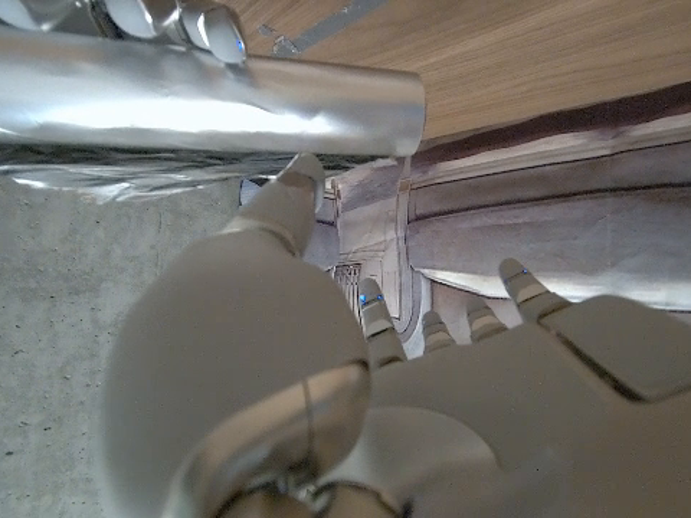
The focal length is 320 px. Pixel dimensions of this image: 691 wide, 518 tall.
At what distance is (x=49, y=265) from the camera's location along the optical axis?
2.390 ft

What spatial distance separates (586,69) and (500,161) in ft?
0.45

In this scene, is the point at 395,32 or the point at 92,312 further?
the point at 92,312

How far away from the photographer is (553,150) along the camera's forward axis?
1.287 ft

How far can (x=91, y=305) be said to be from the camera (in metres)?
0.78

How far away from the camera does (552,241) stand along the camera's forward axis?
369 millimetres

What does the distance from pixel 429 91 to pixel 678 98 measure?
0.28m

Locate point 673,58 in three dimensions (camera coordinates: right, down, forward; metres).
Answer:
(0.327, -0.185, 0.288)

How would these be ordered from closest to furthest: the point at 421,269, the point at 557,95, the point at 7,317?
the point at 557,95 → the point at 421,269 → the point at 7,317

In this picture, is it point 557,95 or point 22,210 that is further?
point 22,210

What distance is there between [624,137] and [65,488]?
1.17 m

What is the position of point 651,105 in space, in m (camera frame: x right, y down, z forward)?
(0.352, -0.162, 0.333)

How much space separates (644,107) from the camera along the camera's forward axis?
0.34 metres

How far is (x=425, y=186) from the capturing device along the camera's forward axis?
0.52m

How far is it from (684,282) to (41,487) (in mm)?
1127

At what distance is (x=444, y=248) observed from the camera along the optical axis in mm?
485

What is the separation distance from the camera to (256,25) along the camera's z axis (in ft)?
1.09
